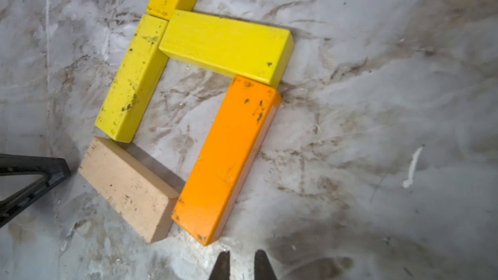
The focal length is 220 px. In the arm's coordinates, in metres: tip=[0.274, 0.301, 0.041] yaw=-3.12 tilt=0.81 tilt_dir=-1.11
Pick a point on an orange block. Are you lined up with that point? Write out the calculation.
Orange block: pixel (204, 205)
Where the gripper would land, going straight down: (262, 251)
Error right in the picture: about -0.027 m
Error up in the picture: about 0.023 m
Picture right, in the arm's axes = (cos(yaw), sin(yaw)) = (cos(-3.12), sin(-3.12)) = (-1.000, -0.022)
Picture up, in the arm's axes = (-sin(yaw), cos(yaw)) = (0.022, -1.000)
Move = error right * picture right + error up * picture up = -0.027 * (-1.000, -0.022) + 0.023 * (0.022, -1.000) = (0.028, -0.022) m
Goal = tip + move = (0.274, 0.301) + (0.028, -0.022) = (0.302, 0.279) m
Length of the move = sqrt(0.028^2 + (-0.022)^2) = 0.036 m
Lined up (within 0.02 m)? 0.036 >= 0.02, so no
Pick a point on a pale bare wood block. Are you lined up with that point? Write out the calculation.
Pale bare wood block: pixel (143, 199)
Where the gripper would land, going straight down: (262, 251)
Error right in the picture: about -0.071 m
Error up in the picture: about 0.026 m
Picture right, in the arm's axes = (cos(yaw), sin(yaw)) = (cos(-3.12), sin(-3.12)) = (-1.000, -0.022)
Picture up, in the arm's axes = (-sin(yaw), cos(yaw)) = (0.022, -1.000)
Move = error right * picture right + error up * picture up = -0.071 * (-1.000, -0.022) + 0.026 * (0.022, -1.000) = (0.072, -0.024) m
Goal = tip + move = (0.274, 0.301) + (0.072, -0.024) = (0.346, 0.277) m
Length of the move = sqrt(0.072^2 + (-0.024)^2) = 0.076 m
Lined up (within 0.02 m)? 0.076 >= 0.02, so no
